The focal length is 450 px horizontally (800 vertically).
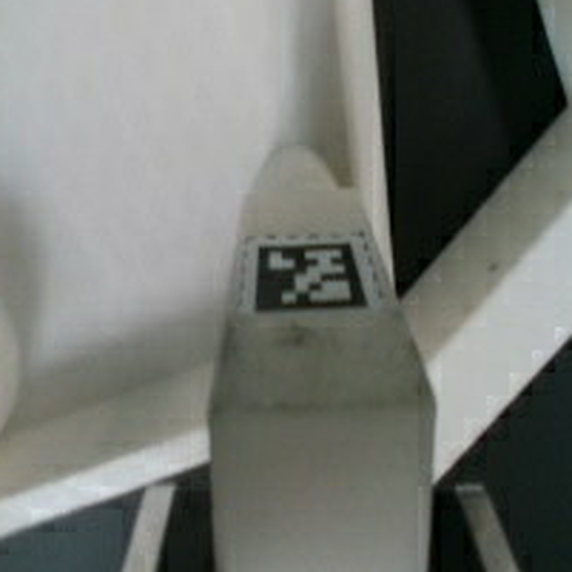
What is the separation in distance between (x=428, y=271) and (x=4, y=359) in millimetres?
142

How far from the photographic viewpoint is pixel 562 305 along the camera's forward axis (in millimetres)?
122

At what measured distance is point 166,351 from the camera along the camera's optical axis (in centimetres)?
15.5

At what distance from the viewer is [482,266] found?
0.427 feet

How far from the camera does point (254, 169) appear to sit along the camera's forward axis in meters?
0.143

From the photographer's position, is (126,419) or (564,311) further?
(126,419)

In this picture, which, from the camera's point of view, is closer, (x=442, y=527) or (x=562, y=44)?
(x=442, y=527)

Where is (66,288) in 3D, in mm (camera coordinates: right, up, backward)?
(-73, -1, -151)

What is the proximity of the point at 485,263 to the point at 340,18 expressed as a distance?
0.192ft

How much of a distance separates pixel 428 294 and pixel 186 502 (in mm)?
90

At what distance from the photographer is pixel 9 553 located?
6.78 inches

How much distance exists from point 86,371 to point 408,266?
0.368 feet

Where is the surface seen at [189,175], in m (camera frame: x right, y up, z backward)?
(-0.031, 0.020, -0.144)

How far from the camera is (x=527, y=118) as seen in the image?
14.1 centimetres

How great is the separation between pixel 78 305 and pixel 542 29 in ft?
0.512

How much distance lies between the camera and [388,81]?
0.139 m

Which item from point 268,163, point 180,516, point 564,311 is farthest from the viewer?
point 268,163

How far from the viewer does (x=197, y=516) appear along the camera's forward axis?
0.079 meters

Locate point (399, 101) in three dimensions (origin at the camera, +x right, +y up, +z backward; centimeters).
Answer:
(3.6, 3.3, -14.1)

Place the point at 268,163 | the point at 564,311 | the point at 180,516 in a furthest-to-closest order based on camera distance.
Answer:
the point at 268,163
the point at 564,311
the point at 180,516

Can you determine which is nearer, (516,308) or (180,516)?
(180,516)

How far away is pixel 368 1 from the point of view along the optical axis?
12.3 centimetres

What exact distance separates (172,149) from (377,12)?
68 millimetres
